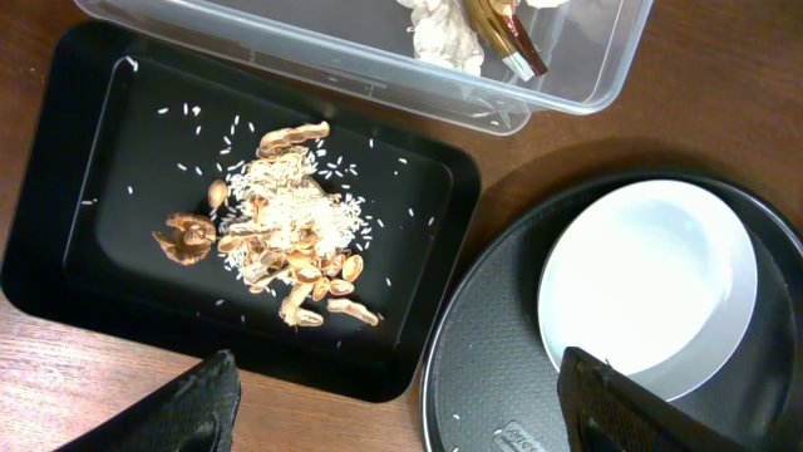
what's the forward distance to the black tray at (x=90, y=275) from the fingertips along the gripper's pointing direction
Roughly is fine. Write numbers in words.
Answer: Seven inches.
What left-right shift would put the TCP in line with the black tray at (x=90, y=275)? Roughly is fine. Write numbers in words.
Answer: Left: nine inches.
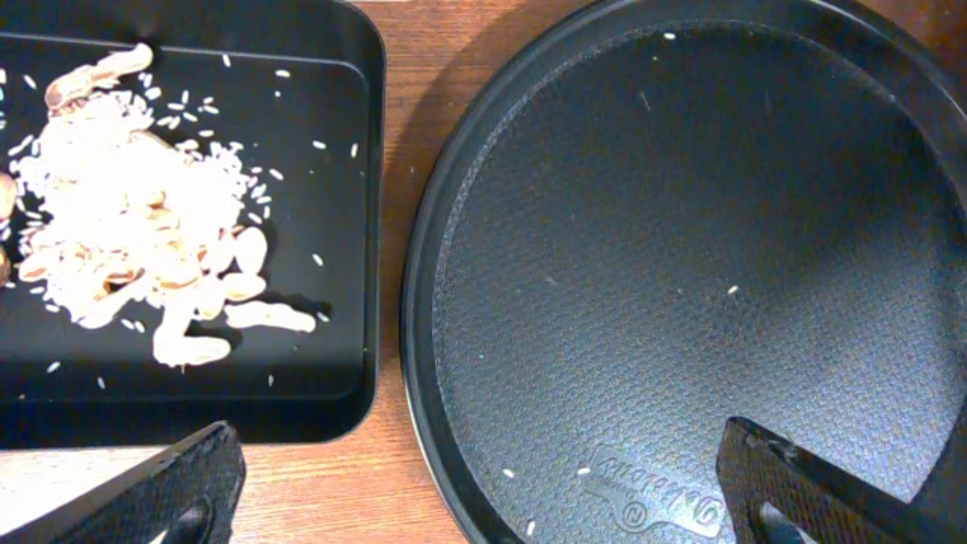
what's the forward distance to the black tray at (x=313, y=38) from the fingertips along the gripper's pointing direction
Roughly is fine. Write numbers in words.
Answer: Seven inches.
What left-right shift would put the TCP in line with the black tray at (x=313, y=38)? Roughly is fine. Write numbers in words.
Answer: Left: three inches.
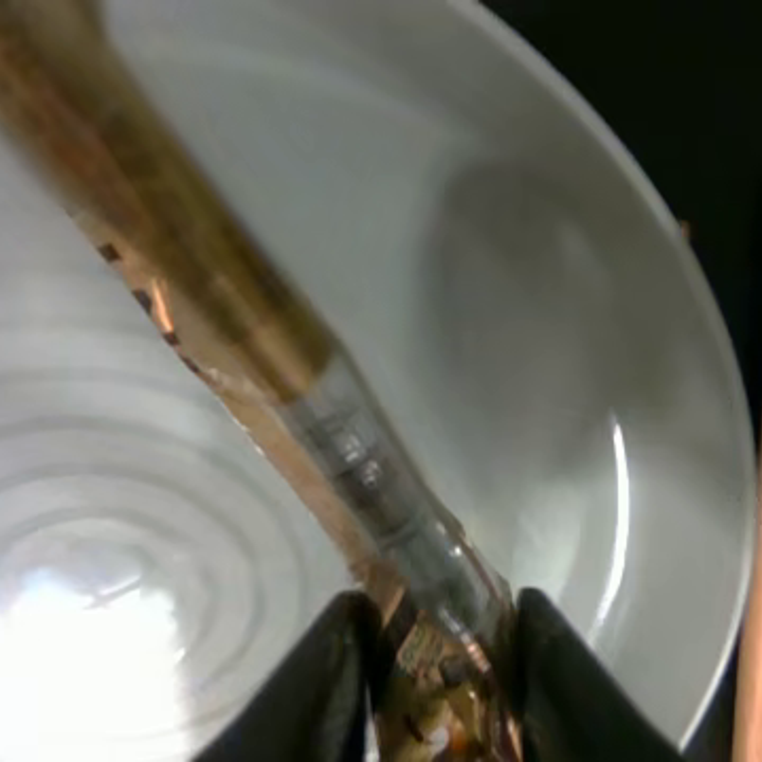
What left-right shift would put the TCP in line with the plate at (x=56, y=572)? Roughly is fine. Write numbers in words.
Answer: Left: two inches.
